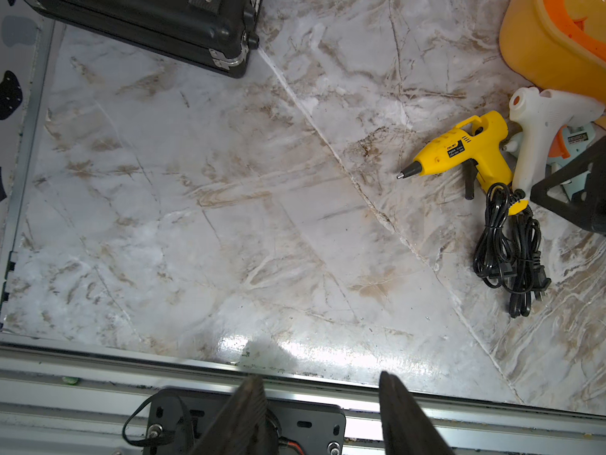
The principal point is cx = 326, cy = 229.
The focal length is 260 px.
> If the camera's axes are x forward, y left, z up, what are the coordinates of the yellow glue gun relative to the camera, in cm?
(27.8, -14.4, 9.4)
